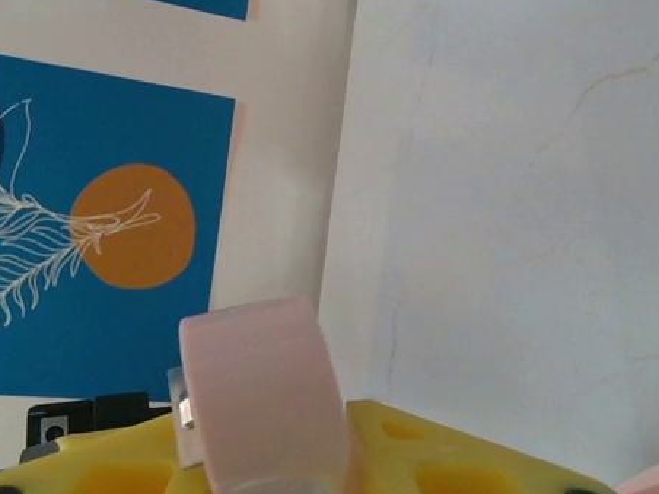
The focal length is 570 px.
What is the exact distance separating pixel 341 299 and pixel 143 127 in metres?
0.334

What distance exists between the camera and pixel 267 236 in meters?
0.785

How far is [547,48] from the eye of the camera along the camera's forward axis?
0.407m

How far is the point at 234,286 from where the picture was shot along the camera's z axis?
770 millimetres

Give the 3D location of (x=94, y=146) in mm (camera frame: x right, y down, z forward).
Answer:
(-296, -126, 694)

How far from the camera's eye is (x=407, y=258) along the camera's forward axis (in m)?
0.555

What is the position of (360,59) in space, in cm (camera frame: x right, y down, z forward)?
(3.9, -23.8, 72.0)

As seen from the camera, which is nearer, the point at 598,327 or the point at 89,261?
the point at 598,327

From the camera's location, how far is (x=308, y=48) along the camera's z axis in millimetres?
801

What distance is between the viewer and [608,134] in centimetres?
35.1

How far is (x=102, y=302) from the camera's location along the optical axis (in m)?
0.704

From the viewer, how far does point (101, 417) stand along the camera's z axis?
0.649 ft

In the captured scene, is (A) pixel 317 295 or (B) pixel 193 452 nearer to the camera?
(B) pixel 193 452

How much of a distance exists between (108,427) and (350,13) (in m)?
0.756

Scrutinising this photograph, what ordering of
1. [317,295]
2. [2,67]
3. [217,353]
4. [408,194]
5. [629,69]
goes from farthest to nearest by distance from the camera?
[317,295] → [2,67] → [408,194] → [629,69] → [217,353]

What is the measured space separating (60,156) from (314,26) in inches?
15.42

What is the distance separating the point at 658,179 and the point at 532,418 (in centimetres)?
16.7

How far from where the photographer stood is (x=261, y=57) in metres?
0.776

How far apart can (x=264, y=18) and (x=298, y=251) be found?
0.328m

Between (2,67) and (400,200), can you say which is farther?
(2,67)

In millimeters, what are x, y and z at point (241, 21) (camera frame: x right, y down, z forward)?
(-120, -309, 763)

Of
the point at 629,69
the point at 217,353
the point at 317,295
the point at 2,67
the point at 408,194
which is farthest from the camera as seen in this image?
the point at 317,295

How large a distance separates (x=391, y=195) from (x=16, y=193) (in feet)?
1.466
